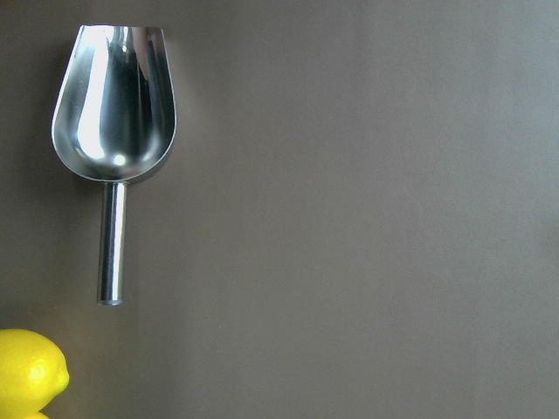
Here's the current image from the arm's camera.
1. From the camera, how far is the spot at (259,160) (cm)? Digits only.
36.9
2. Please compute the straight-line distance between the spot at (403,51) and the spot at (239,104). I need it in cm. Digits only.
16.0
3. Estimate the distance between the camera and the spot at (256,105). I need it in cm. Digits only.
36.9
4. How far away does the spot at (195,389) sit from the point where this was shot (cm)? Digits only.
36.7
